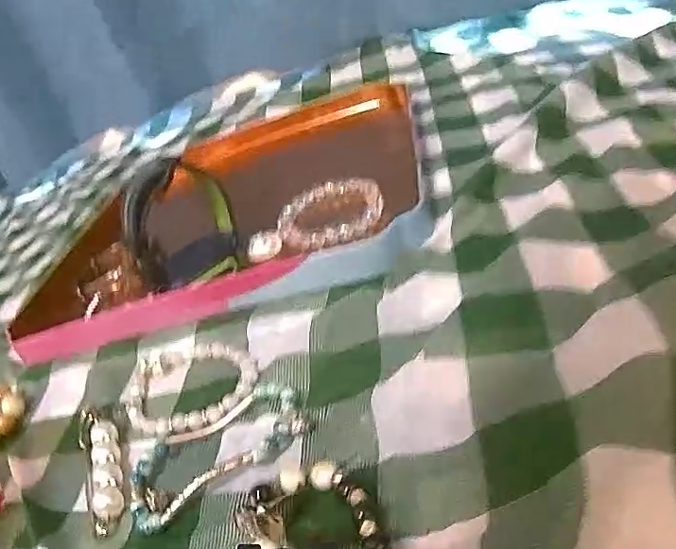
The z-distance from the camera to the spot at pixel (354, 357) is 0.20 meters.
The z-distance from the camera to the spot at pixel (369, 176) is 0.33 meters.
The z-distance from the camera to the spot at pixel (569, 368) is 0.15 meters.
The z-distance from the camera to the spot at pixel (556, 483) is 0.12 meters.
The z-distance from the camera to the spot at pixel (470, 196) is 0.27 meters.
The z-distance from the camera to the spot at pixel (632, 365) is 0.14 meters.
